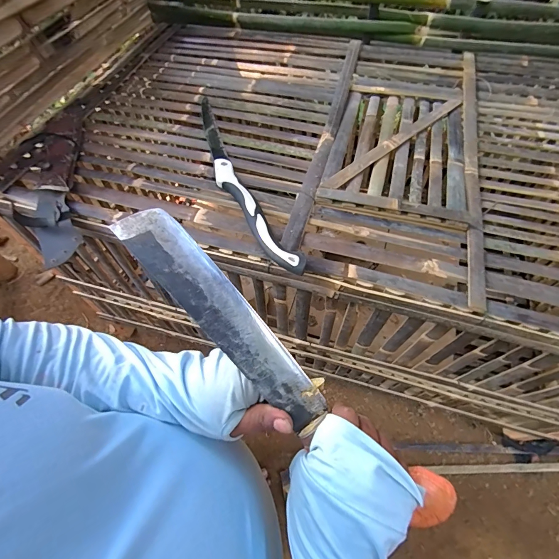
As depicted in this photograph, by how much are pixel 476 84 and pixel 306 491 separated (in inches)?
41.42

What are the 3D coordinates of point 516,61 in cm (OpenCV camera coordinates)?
(67.8, -62.5, 91.9)

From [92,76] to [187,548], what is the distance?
1.144 metres

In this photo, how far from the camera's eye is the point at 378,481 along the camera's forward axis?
26.3 cm

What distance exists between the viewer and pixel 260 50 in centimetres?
99.4

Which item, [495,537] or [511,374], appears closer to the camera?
[511,374]

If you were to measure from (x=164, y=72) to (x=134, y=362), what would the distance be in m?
0.967

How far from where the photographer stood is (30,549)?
154 millimetres

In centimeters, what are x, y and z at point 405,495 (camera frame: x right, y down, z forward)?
(10.2, 17.3, 27.3)

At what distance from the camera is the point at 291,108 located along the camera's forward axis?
0.836m

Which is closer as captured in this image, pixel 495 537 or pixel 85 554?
pixel 85 554

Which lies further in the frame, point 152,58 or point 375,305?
point 152,58

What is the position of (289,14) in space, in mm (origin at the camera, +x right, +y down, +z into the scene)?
(32, -802, 964)

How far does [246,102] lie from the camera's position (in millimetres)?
851

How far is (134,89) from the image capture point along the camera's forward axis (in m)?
0.917

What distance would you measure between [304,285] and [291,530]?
394mm

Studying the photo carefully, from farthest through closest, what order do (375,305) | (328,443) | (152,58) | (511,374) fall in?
(152,58) → (511,374) → (375,305) → (328,443)

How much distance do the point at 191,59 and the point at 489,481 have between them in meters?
1.712

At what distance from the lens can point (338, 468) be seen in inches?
10.38

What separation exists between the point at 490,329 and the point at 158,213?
56.7 cm

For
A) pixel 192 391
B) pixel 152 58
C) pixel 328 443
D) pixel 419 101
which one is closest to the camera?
pixel 328 443

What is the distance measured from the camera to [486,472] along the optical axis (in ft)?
3.905

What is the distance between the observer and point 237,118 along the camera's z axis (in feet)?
2.707
